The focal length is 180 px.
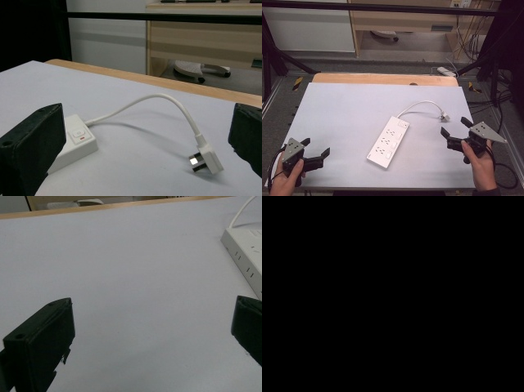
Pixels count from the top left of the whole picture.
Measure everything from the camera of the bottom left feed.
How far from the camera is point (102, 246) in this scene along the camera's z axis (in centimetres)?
29.9

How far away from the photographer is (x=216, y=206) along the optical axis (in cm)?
47.8

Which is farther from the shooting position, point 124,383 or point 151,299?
point 151,299

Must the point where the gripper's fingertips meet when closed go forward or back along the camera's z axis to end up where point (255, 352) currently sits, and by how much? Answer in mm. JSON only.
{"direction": "back", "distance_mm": 34}

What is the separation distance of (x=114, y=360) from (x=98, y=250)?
19.0 cm

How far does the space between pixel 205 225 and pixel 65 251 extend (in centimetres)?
30.2

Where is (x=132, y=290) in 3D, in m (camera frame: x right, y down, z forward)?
(0.002, -0.005, 0.227)

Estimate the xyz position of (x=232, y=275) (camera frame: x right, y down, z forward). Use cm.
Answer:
(15.1, -2.7, 25.9)

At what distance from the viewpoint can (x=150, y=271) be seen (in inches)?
10.11

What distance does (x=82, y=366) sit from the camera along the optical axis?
0.506 ft

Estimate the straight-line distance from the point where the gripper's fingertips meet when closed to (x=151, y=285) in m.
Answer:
0.12

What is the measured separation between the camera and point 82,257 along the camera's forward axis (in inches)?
10.79

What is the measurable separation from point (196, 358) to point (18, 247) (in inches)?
11.90

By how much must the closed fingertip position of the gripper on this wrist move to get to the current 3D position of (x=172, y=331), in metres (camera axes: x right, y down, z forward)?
(0.031, 0.033, 0.072)

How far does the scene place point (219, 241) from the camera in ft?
1.10

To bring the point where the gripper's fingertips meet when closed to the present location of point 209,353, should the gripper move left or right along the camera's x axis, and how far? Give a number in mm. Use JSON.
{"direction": "right", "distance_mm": 64}

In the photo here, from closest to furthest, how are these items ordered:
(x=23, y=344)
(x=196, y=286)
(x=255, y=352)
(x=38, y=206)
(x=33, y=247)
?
1. (x=23, y=344)
2. (x=255, y=352)
3. (x=196, y=286)
4. (x=33, y=247)
5. (x=38, y=206)

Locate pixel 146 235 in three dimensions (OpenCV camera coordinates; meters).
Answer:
(0.029, -0.112, 0.337)

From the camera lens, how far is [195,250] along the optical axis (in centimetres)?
30.6

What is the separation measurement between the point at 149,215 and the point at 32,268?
28.5 cm

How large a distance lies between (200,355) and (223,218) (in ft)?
1.26

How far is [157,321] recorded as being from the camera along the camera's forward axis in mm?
193

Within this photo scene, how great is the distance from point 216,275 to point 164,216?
0.724ft

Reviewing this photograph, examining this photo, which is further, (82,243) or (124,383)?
(82,243)

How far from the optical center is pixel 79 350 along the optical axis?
165mm

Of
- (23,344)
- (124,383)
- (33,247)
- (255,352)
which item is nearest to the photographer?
(23,344)

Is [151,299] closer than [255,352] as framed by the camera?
No
